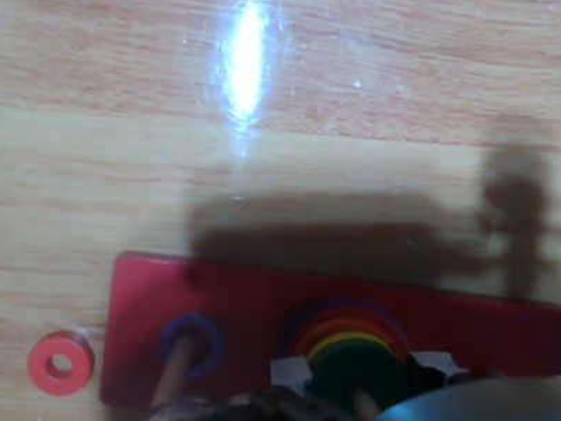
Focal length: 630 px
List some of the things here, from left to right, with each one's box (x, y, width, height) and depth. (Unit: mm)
1. red ring: [28, 331, 67, 65]; 247 mm
2. purple ring: [159, 313, 65, 65]; 243 mm
3. purple ring: [277, 298, 134, 60]; 239 mm
4. red ring: [288, 305, 122, 56]; 219 mm

